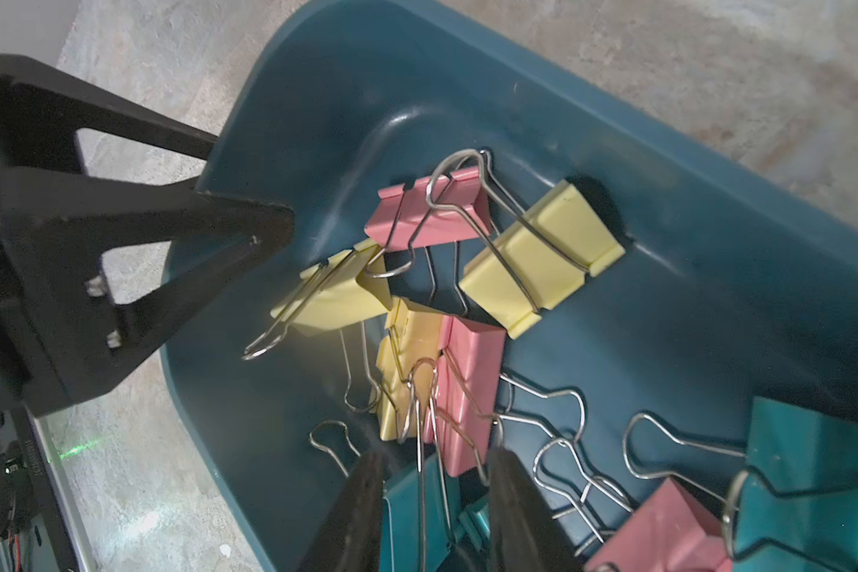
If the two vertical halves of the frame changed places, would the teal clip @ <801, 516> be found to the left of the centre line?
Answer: yes
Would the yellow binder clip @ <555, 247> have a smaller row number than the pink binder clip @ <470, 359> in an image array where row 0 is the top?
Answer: yes
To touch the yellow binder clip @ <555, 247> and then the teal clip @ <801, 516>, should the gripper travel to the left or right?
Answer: right
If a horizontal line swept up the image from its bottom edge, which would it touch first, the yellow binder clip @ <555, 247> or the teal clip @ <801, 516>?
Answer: the teal clip
